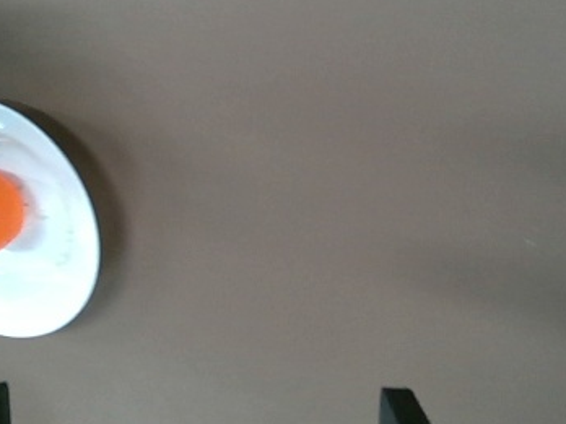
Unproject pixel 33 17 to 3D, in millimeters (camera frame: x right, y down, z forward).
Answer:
(-201, -157, 484)

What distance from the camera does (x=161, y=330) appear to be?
562 mm

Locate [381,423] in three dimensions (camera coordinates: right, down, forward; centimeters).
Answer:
(2.2, 4.8, 14.9)

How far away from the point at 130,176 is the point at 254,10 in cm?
17.2

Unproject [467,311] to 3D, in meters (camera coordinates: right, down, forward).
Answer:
(0.136, 0.073, 0.480)

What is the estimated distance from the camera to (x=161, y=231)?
525 millimetres

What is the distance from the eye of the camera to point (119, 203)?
527 millimetres

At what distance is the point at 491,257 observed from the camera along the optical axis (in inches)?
18.12

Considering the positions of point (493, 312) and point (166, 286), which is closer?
point (493, 312)

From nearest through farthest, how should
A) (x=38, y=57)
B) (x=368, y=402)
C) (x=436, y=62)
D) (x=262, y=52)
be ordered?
(x=436, y=62) → (x=262, y=52) → (x=38, y=57) → (x=368, y=402)

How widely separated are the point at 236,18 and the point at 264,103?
0.210 ft

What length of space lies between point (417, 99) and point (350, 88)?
0.046 meters

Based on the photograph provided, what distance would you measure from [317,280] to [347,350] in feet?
0.211

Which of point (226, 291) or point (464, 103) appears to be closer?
point (464, 103)

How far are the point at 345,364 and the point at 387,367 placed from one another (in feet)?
0.111

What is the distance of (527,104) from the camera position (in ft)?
1.367

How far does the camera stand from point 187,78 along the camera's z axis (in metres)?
0.470

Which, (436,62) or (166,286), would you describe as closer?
(436,62)

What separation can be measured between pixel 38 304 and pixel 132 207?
13.3 centimetres

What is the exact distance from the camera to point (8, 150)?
527 mm

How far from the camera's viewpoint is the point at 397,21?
16.44 inches

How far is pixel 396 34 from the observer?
42.1 centimetres

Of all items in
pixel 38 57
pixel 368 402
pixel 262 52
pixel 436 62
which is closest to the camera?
pixel 436 62
